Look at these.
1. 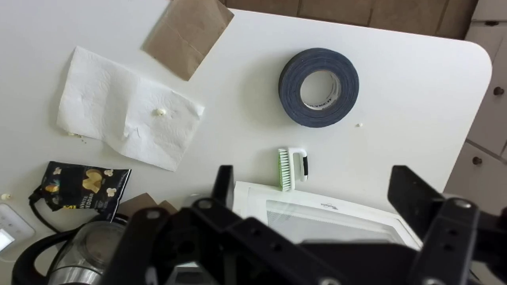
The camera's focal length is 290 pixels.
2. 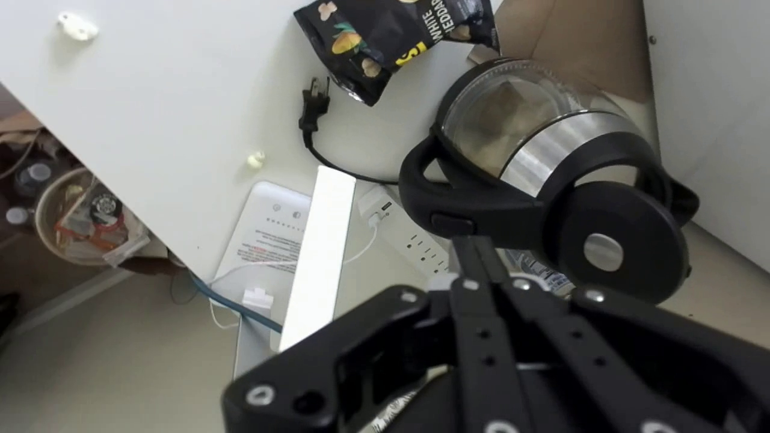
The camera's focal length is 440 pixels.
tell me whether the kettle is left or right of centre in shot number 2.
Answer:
right
